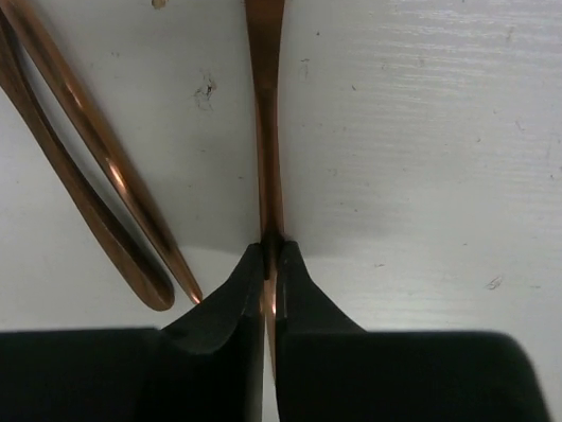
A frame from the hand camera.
The actual distance between the copper knife at pixel x=265, y=67 and the slim copper-rose utensil at pixel x=264, y=99 is close to 0.4 inches.
The actual distance between point x=439, y=25 and point x=158, y=245 is close to 4.4 inches.
The actual distance between point x=58, y=348 and point x=332, y=276 is close to 5.0 inches.
The actual distance between point x=91, y=293 and point x=129, y=146 is close to 2.8 inches.
With the copper knife at pixel x=265, y=67 set to zero depth, point x=158, y=245 sits at 1.4 inches.
The estimated depth of the slim copper-rose utensil at pixel x=264, y=99 from the camera is 4.7 inches.
The camera sees point x=91, y=293 at a depth of 6.8 inches.
